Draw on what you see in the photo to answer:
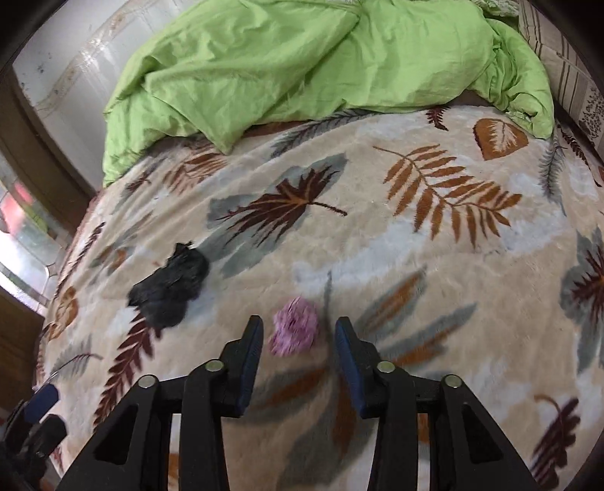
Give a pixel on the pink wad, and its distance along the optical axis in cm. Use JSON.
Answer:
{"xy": [295, 332], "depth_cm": 13.3}

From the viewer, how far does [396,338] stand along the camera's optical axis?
0.131 m

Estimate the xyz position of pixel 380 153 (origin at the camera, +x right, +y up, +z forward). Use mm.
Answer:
(93, 122, 230)

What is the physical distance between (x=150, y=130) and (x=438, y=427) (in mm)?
479

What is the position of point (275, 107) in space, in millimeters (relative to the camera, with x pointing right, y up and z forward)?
(-35, 237, 300)

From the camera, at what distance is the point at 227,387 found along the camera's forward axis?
0.069 metres

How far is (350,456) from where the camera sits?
98 mm

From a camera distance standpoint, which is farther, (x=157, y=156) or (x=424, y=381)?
(x=157, y=156)

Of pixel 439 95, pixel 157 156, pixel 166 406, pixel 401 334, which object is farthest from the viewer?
pixel 157 156

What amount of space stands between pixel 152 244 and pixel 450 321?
30.7 centimetres

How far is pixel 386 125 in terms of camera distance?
0.856 ft

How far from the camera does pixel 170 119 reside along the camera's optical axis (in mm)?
282

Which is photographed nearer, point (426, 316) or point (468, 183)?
point (426, 316)

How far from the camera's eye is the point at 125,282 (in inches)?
8.80

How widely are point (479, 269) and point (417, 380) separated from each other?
11.6cm

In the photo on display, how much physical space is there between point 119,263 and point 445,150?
443 millimetres

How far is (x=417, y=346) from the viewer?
12.3cm

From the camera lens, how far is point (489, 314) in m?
0.114
